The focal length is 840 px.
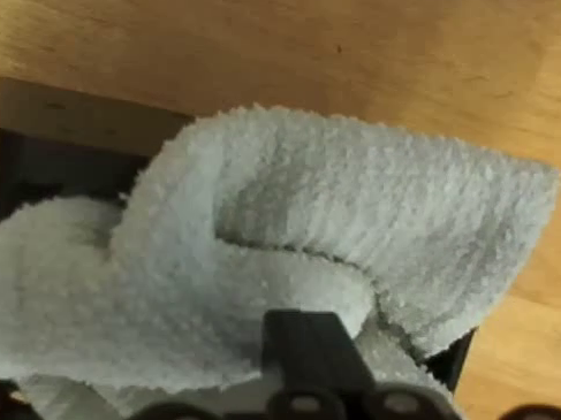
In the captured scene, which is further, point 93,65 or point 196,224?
point 93,65

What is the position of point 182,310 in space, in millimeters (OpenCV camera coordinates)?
(-20, 20, 169)

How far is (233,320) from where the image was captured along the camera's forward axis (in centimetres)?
17.1

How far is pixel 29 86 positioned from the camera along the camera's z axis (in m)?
0.303

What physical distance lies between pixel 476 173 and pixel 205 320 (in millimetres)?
65

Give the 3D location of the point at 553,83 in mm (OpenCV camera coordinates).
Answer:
(113, -53, 381)

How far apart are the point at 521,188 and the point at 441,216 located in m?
0.017

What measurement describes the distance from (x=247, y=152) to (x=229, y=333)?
0.038m

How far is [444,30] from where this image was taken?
0.359 m

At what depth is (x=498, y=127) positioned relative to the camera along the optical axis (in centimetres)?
37.8

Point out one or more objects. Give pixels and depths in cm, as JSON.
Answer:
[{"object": "white towel", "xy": [149, 318], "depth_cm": 16.8}]

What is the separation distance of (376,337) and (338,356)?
38mm

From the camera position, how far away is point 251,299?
17.2 cm

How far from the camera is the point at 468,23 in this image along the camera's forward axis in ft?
1.188

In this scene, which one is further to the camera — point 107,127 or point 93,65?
point 93,65

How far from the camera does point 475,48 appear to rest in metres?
0.366

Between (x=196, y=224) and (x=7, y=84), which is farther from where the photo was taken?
(x=7, y=84)

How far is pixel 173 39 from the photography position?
32.5cm
